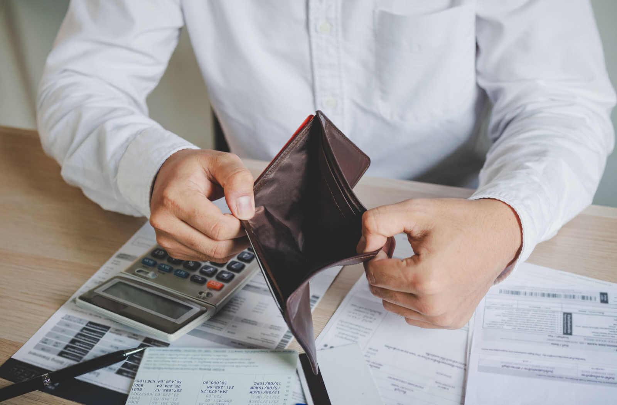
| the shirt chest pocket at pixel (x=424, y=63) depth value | 670 millimetres |
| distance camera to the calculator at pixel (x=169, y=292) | 512 millimetres |
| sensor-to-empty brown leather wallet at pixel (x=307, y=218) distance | 478 millimetres |
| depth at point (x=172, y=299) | 504 millimetres |
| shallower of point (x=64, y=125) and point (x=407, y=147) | point (x=64, y=125) |
